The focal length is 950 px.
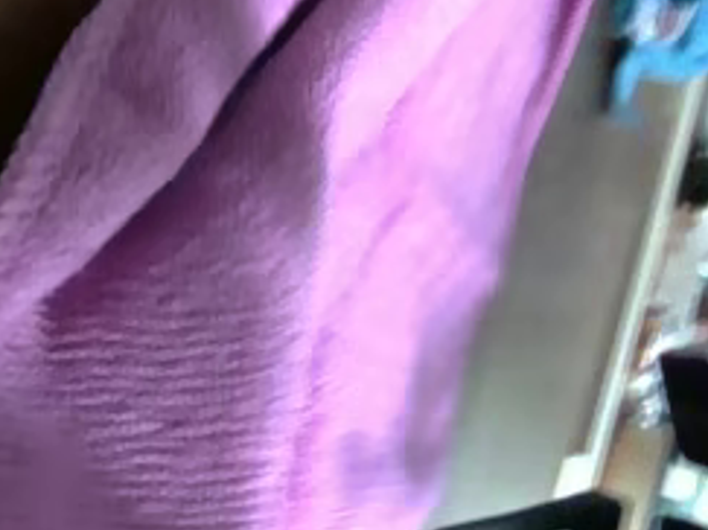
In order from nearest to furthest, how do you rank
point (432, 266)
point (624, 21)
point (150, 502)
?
point (150, 502), point (432, 266), point (624, 21)

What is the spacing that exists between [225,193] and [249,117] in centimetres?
1.4

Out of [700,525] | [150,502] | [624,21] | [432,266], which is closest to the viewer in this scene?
[150,502]

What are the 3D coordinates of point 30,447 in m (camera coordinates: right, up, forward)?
(-0.035, -0.020, 0.098)

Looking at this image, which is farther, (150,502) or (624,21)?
(624,21)

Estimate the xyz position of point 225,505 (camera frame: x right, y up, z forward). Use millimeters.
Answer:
(-15, -27, 106)

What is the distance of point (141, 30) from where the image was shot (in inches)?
4.55

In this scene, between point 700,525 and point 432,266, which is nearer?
point 432,266

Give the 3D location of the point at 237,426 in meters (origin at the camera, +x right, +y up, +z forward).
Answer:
(-0.014, -0.019, 0.108)

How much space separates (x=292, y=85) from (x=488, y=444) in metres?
0.41

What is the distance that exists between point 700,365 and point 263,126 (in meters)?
0.24

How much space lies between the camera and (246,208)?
4.63 inches

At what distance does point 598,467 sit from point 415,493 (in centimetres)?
97.7

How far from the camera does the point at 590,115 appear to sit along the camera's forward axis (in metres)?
0.53

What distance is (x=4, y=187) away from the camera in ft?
0.33

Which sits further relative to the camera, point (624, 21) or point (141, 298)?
point (624, 21)

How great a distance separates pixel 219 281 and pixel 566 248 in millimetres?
506

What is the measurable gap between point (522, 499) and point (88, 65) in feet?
2.17

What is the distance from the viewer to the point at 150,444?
0.10m

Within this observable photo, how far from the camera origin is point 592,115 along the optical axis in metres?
0.54

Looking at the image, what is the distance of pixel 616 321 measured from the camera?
3.434ft

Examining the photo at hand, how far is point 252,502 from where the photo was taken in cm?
10.7

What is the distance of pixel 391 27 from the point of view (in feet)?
0.48
